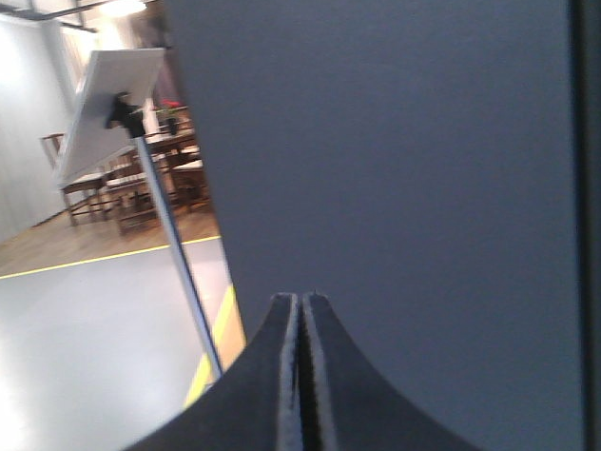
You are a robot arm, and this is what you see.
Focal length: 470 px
Operator: Give the 3D distance separating the point at <494, 51> and the point at <378, 322>. Give it in cm.
Robot: 30.3 cm.
Operator: Figure out whether the point at <139, 303> or the point at <449, 129> is nearer the camera.
Robot: The point at <449, 129>.
Operator: What depth would a depth sensor at the camera report for the point at <378, 322>? Give it in cm.
Robot: 53.6 cm.
Operator: Quick one: depth of the point at <364, 159>? Give it in cm.
Robot: 47.4 cm.
Operator: The point at <514, 253> and the point at <364, 159>: distance? Give it in cm.
Robot: 19.5 cm.
Operator: Can you tell if the point at <494, 51> is more than 95 cm away from the camera? Yes or no?
Robot: No.
Operator: Does the gap between the lens and the point at <514, 253> exceed 30 cm? Yes or no?
Robot: Yes.
Operator: Give me the depth of the point at <352, 158>. Give it in cm.
Robot: 47.3 cm.
